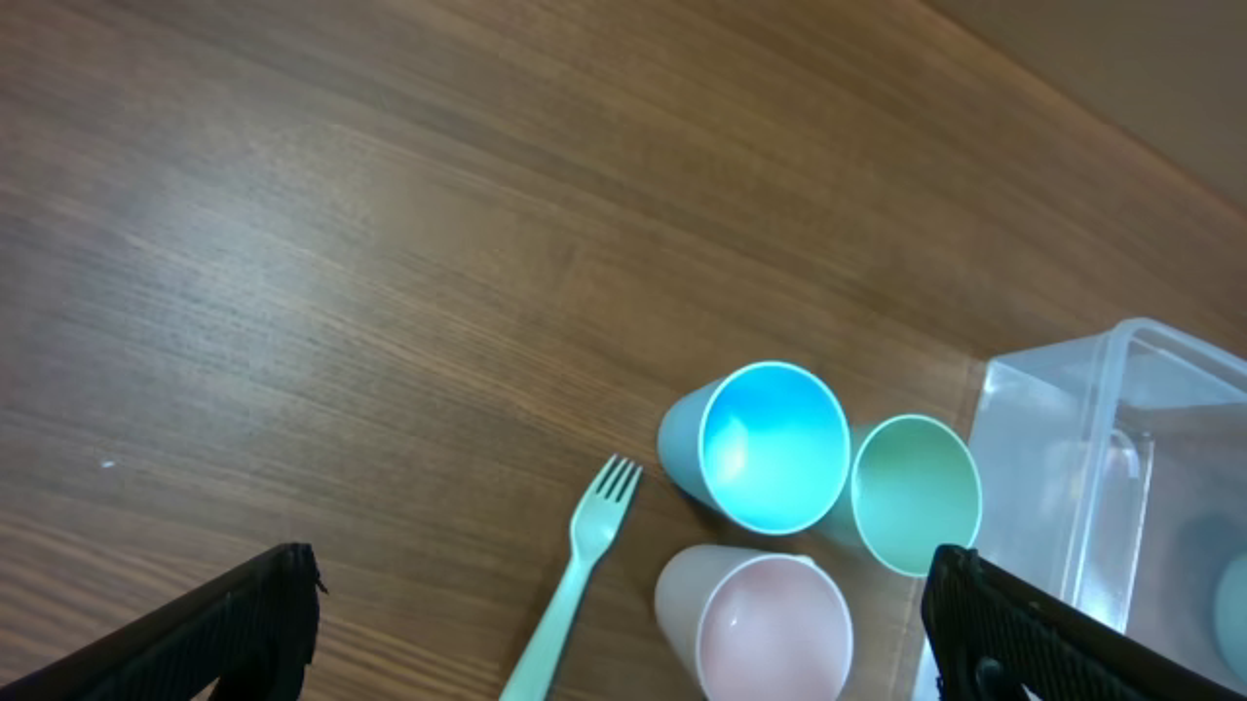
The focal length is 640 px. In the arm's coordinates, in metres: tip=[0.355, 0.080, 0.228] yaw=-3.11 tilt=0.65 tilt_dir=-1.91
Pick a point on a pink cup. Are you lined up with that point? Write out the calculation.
Pink cup: pixel (755, 624)
Where the gripper would land if lowered vertically: (495, 479)
Offset right in the picture ≈ 0.116 m
Offset up in the picture ≈ -0.063 m
Picture right, in the arm's axes = (cos(yaw), sin(yaw)) = (cos(-3.11), sin(-3.11)) = (-1.000, -0.032)
Picture up, in the arm's axes = (-sin(yaw), cos(yaw)) = (0.032, -1.000)
Move = offset right × picture right + offset up × picture up = 0.116 × (-1.000, -0.032) + (-0.063) × (0.032, -1.000) = (-0.118, 0.059) m
Goal = tip + move = (0.355, 0.080) + (-0.118, 0.059) = (0.237, 0.139) m
Distance to move = √((-0.118)² + 0.059²) = 0.132 m
Lined up (within 0.02 m)? 0.132 ≥ 0.02, so no
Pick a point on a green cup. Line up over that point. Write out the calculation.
Green cup: pixel (906, 509)
Where the gripper would land if lowered vertically: (495, 479)
Offset right in the picture ≈ 0.212 m
Offset up in the picture ≈ -0.014 m
Picture right, in the arm's axes = (cos(yaw), sin(yaw)) = (cos(-3.11), sin(-3.11)) = (-1.000, -0.032)
Picture up, in the arm's axes = (-sin(yaw), cos(yaw)) = (0.032, -1.000)
Move = offset right × picture right + offset up × picture up = 0.212 × (-1.000, -0.032) + (-0.014) × (0.032, -1.000) = (-0.212, 0.007) m
Goal = tip + move = (0.355, 0.080) + (-0.212, 0.007) = (0.143, 0.087) m
Distance to move = √((-0.212)² + 0.007²) = 0.212 m
Lined up before moving (within 0.02 m)? 0.212 ≥ 0.02, so no
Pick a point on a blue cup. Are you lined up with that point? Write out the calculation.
Blue cup: pixel (755, 431)
Where the gripper would land if lowered vertically: (495, 479)
Offset right in the picture ≈ 0.139 m
Offset up in the picture ≈ 0.027 m
Picture right, in the arm's axes = (cos(yaw), sin(yaw)) = (cos(-3.11), sin(-3.11)) = (-1.000, -0.032)
Picture up, in the arm's axes = (-sin(yaw), cos(yaw)) = (0.032, -1.000)
Move = offset right × picture right + offset up × picture up = 0.139 × (-1.000, -0.032) + 0.027 × (0.032, -1.000) = (-0.138, -0.031) m
Goal = tip + move = (0.355, 0.080) + (-0.138, -0.031) = (0.217, 0.049) m
Distance to move = √((-0.138)² + (-0.031)²) = 0.141 m
Lined up (within 0.02 m)? 0.141 ≥ 0.02, so no
